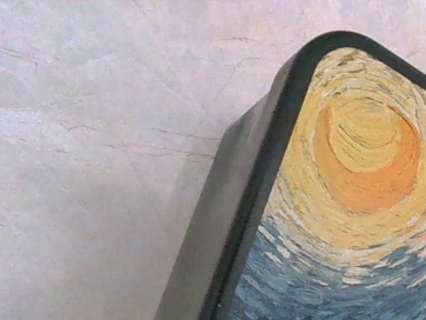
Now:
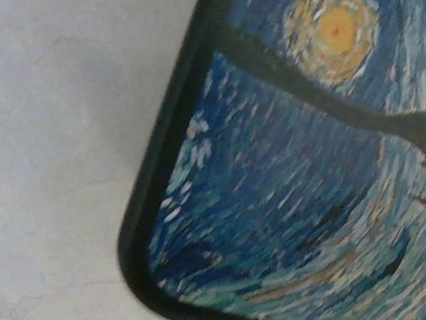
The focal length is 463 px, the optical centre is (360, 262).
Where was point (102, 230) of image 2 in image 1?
out of view
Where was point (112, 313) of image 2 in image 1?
out of view
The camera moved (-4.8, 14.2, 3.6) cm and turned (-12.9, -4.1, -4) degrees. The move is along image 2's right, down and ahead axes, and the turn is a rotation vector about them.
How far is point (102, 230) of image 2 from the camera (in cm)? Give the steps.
Match in image 1: out of view, so can't triangulate
Depth ≈ 15.2 cm
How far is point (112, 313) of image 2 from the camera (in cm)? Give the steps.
Match in image 1: out of view, so can't triangulate
Depth ≈ 16.1 cm
